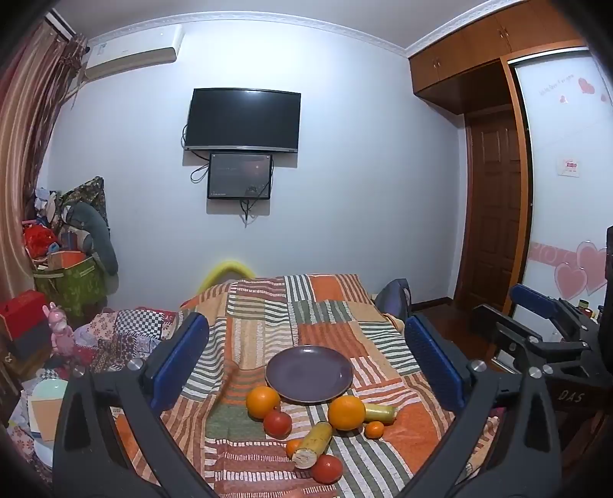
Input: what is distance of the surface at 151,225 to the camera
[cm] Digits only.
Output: 130.2
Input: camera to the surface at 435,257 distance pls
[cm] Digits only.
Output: 204.1
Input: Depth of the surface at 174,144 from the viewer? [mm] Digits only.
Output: 1254
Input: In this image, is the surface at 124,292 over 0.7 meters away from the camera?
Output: yep
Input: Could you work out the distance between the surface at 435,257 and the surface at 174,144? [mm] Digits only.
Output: 2374
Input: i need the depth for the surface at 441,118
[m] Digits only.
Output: 1.795
